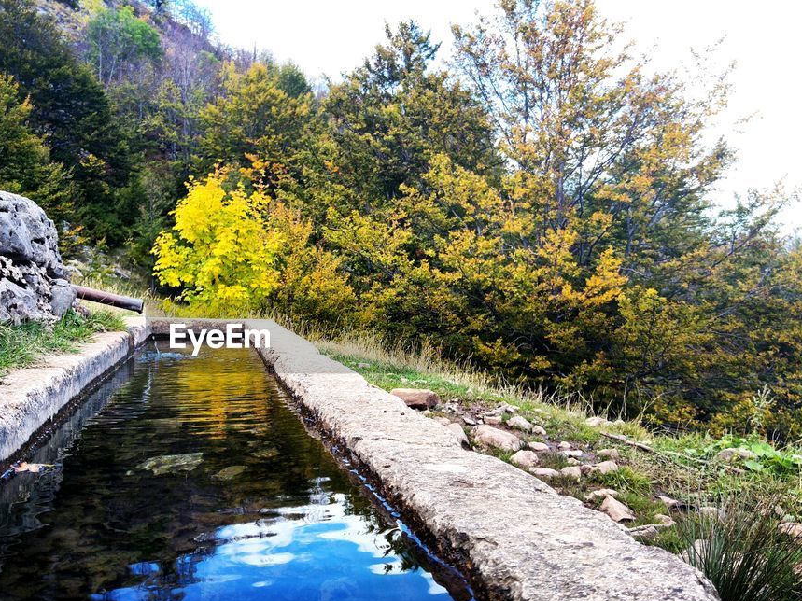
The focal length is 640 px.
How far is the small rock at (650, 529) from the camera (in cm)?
290.6
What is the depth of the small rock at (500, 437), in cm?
459.4
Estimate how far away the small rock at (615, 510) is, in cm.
321.9
